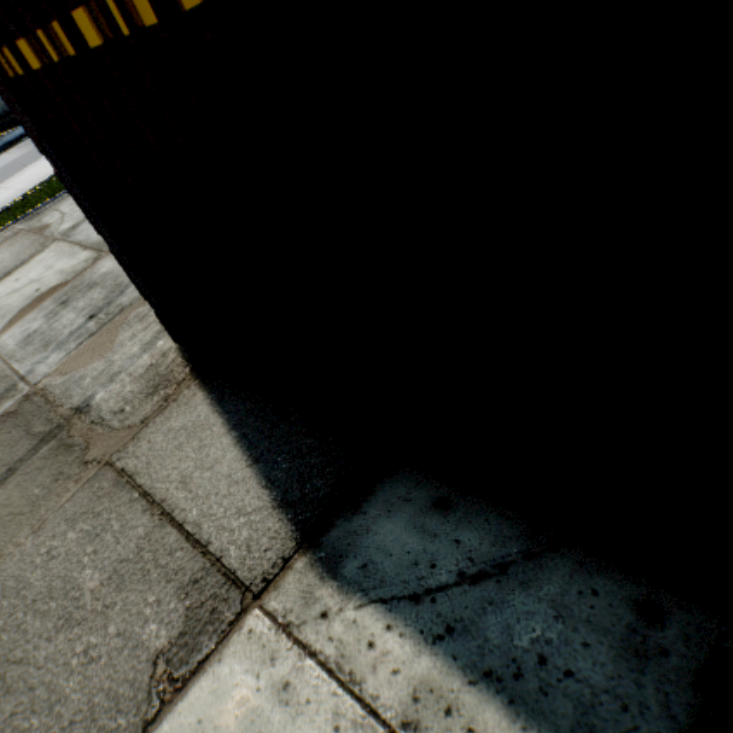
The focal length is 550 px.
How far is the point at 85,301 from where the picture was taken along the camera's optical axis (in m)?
6.53

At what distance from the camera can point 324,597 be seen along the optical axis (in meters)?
2.85

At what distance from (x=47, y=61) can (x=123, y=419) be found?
2707mm

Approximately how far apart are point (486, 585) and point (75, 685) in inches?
89.3

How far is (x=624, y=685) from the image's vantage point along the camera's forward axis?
2264 mm

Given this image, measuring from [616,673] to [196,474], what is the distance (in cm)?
264

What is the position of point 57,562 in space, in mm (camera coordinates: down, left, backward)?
(1335, 2101, -3560)

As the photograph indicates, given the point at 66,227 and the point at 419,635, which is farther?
the point at 66,227

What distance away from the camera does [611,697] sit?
225 centimetres

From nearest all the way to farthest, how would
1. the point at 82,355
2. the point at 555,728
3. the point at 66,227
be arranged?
the point at 555,728 → the point at 82,355 → the point at 66,227

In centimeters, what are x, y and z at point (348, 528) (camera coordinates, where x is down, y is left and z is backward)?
(90, 12, -311)

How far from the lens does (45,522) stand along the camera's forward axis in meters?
3.87

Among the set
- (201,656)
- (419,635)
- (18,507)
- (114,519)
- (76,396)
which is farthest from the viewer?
(76,396)

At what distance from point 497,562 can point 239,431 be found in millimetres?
2012

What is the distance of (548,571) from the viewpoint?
8.68 feet

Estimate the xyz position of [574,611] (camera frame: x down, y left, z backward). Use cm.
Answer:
(104, -87, -250)

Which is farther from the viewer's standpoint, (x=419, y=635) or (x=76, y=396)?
(x=76, y=396)

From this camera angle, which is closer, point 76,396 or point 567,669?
point 567,669

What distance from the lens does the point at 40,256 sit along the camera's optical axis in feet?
27.6

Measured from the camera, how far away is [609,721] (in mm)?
2195

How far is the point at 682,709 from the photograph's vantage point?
2170mm

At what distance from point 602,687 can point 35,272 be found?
869cm

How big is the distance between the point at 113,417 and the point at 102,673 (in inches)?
87.1
